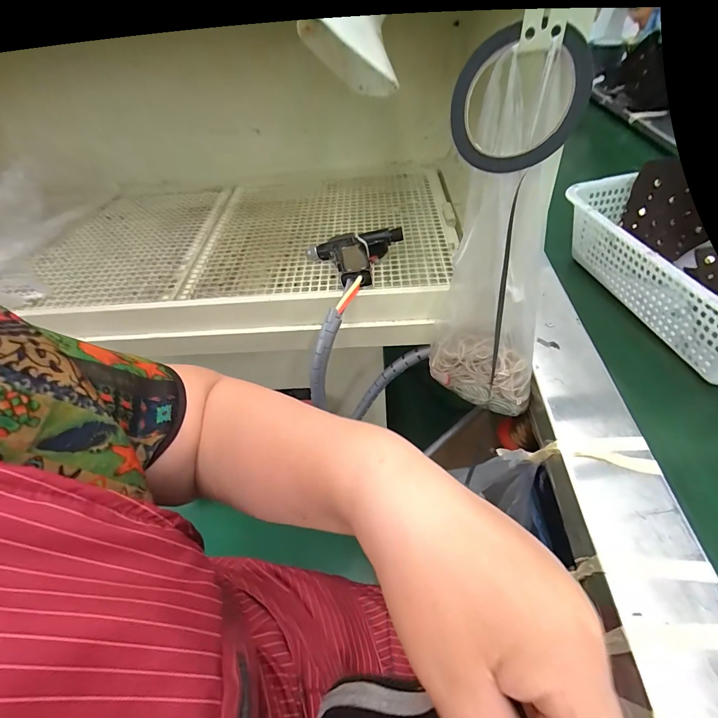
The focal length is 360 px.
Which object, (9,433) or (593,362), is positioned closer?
(9,433)

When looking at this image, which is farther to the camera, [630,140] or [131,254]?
[630,140]

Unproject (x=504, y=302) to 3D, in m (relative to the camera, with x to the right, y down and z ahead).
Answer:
(0.168, -0.065, 0.417)

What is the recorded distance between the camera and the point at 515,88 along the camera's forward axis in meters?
0.316

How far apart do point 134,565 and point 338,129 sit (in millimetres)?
745

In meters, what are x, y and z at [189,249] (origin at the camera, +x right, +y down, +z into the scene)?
(-0.292, -0.189, 0.624)

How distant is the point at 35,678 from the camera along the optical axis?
0.397 feet

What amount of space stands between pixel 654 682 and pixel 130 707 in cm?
33.2

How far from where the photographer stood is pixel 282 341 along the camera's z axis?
0.502 meters

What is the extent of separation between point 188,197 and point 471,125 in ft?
2.078

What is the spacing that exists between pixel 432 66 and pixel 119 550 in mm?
927

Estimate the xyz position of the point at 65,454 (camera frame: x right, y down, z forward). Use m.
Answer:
(-0.132, 0.043, 0.163)

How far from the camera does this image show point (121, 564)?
0.539 ft

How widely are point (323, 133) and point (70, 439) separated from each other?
0.712 metres

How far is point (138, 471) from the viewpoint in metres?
0.181

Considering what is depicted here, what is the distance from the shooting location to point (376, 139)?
2.710ft

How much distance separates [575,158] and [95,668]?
1.498 meters

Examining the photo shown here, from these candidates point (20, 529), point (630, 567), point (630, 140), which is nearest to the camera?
point (20, 529)

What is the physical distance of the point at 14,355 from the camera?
0.155 metres

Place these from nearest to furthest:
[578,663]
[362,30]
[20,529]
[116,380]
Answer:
1. [578,663]
2. [20,529]
3. [116,380]
4. [362,30]

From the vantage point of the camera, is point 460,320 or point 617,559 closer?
point 617,559

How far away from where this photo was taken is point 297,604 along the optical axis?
36.9 cm

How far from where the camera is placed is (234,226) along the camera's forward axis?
0.655m
